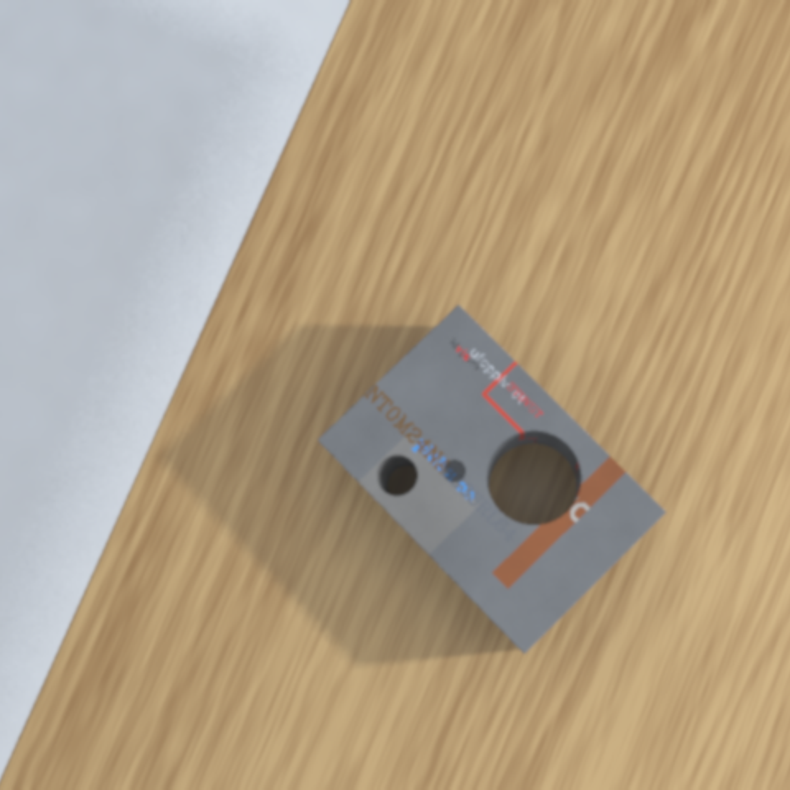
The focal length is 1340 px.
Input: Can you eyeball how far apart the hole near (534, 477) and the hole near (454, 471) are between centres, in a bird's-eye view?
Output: about 3.8 cm
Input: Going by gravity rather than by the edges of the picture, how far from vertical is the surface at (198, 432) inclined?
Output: about 90 deg
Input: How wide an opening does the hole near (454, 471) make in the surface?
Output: about 1.1 cm
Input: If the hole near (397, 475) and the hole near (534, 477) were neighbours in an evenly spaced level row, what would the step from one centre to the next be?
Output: about 6.5 cm
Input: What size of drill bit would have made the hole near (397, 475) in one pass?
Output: about 2.0 cm
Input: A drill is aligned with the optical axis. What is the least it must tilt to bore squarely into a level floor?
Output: about 10 deg
